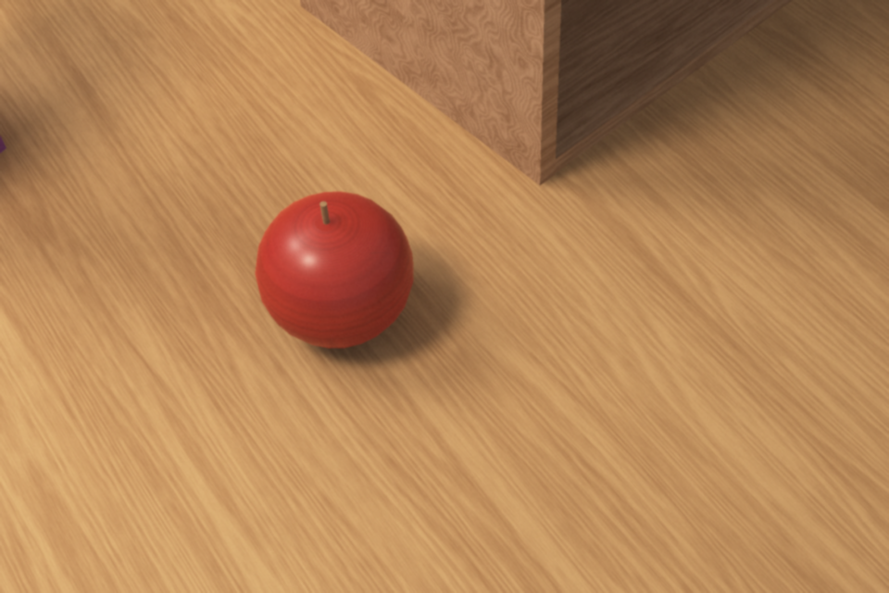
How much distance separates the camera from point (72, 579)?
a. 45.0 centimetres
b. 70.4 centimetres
a

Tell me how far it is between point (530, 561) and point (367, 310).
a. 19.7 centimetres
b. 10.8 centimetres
b

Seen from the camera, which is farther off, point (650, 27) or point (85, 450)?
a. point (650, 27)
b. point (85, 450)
a

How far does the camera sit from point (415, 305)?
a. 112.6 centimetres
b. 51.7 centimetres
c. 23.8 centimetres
b

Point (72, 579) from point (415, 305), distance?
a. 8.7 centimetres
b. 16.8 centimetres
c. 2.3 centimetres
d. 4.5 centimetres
b

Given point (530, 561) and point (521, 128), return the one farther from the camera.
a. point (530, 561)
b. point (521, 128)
b

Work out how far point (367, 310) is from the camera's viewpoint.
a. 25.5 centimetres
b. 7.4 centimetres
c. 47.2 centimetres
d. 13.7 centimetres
c

